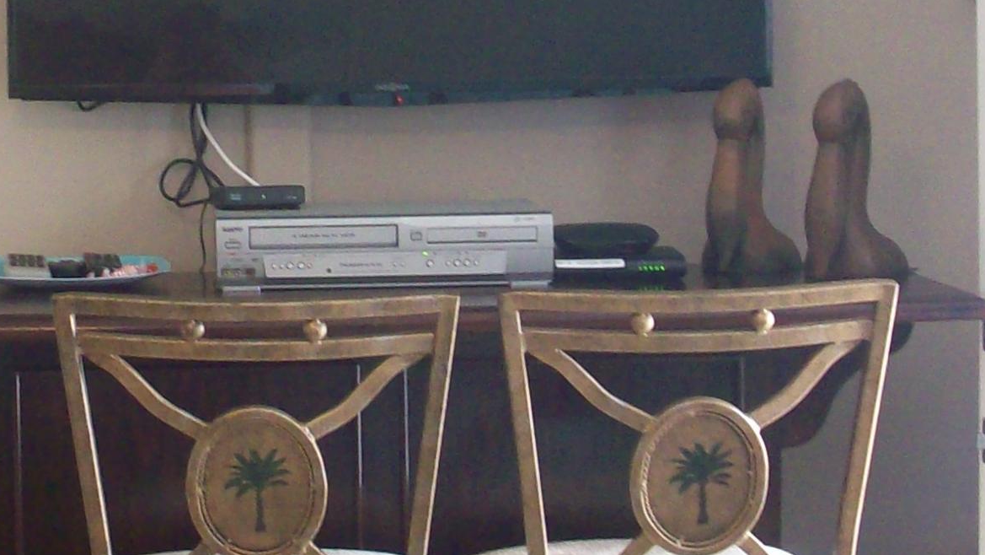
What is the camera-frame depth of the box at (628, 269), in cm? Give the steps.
Opposite edges: (554, 266), (687, 266)
Physical size across the view: about 18.0 cm
Size in pixels = 687 - 554 = 133 px
Focal length: about 2700 px
Distance from the camera = focal length * physical size / size in pixels = 2700 * 18.0 / 133 = 365.4 cm
